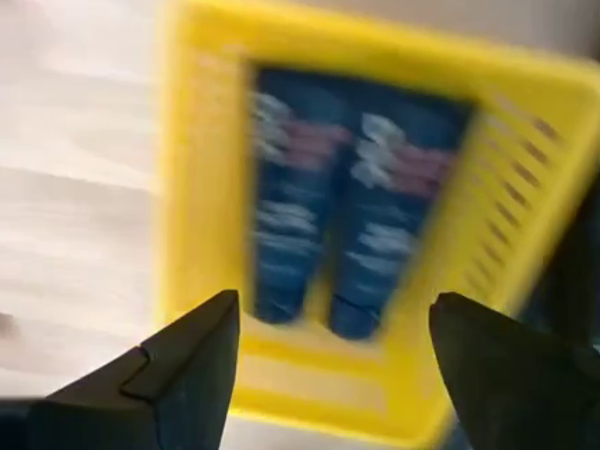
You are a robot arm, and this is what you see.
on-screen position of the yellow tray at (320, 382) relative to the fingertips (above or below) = Below.
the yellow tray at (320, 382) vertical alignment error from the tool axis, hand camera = Down 4.9 in.
